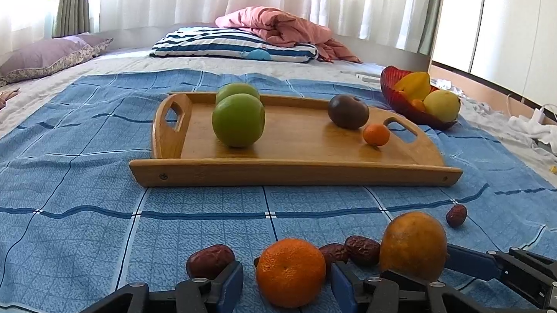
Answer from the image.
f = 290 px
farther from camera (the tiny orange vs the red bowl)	the red bowl
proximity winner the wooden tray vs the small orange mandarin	the small orange mandarin
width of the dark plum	6.4 cm
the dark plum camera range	39.6 cm
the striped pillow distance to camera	99.6 cm
